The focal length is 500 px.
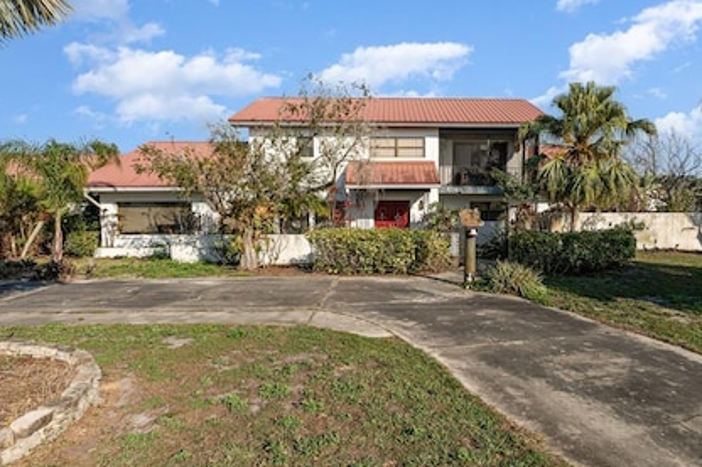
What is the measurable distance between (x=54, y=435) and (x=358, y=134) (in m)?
13.0

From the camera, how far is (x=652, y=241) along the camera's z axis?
1955 cm

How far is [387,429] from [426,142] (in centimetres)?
1822

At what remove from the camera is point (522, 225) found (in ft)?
62.1

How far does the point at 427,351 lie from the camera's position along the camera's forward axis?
717 centimetres

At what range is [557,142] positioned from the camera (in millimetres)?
17682

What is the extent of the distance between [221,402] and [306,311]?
4686 mm

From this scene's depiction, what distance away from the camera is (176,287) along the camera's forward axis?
1351 cm

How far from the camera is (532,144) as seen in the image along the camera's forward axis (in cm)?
2222

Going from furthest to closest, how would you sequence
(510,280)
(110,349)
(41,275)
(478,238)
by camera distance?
(478,238)
(41,275)
(510,280)
(110,349)

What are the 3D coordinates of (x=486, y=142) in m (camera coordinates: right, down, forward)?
(6.47, -4.33, 22.84)

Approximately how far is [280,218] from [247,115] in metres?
7.18

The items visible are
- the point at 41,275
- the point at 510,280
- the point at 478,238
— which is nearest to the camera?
the point at 510,280

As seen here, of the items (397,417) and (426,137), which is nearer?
(397,417)

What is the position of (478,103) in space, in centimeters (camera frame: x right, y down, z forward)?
(646, -656, 2422)

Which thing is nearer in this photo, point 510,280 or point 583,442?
point 583,442

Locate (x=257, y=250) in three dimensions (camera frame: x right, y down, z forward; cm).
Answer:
(-293, 49, 1673)

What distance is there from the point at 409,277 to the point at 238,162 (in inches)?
237

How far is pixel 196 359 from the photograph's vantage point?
6.95 meters

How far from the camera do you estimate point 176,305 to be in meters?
11.0

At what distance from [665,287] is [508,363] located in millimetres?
7544

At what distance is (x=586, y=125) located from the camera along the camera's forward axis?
16147 mm

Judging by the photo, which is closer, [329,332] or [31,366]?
[31,366]
